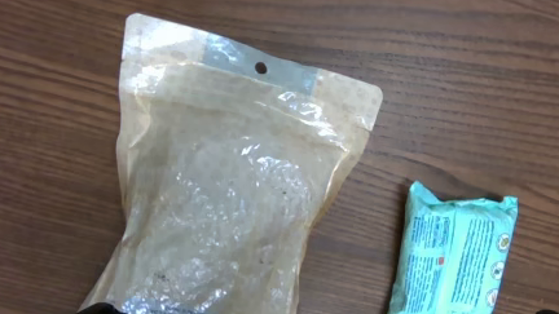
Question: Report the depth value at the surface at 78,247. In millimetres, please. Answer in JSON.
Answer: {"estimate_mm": 283}

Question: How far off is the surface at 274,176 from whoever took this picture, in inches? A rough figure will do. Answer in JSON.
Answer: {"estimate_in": 10}

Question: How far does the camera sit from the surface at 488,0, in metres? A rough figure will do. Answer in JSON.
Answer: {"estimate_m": 0.29}

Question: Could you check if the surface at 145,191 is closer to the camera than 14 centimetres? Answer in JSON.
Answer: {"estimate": false}

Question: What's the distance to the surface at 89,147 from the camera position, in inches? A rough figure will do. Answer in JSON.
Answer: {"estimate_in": 11}

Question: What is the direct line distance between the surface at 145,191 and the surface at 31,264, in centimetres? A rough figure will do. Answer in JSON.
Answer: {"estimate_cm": 10}

